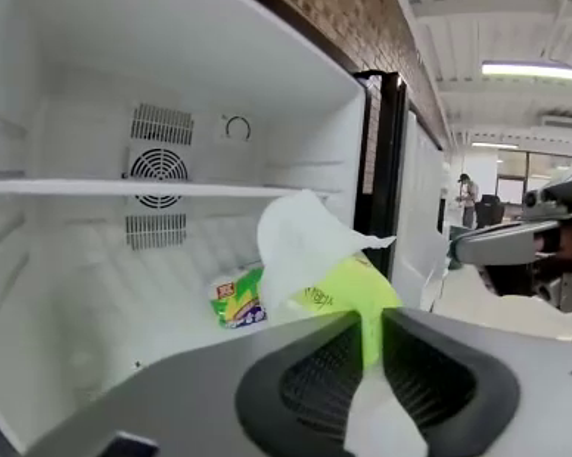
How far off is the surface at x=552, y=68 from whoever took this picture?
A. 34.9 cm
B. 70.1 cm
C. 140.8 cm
B. 70.1 cm

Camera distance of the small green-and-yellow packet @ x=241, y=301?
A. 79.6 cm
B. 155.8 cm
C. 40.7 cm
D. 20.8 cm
C. 40.7 cm

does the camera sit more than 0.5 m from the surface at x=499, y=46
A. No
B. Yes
B. Yes

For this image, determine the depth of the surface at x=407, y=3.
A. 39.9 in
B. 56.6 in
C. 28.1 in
A. 39.9 in

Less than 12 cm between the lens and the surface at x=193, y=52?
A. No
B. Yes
A. No

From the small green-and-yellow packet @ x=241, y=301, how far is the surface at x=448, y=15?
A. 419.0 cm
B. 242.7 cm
B. 242.7 cm

